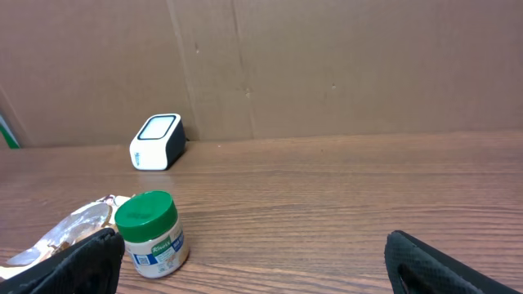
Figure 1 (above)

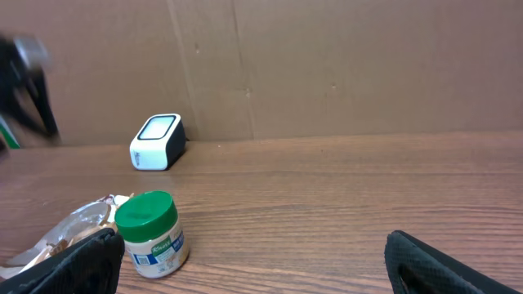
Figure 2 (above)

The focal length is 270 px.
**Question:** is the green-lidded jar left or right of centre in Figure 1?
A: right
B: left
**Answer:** B: left

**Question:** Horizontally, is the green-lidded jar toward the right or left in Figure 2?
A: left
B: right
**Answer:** A: left

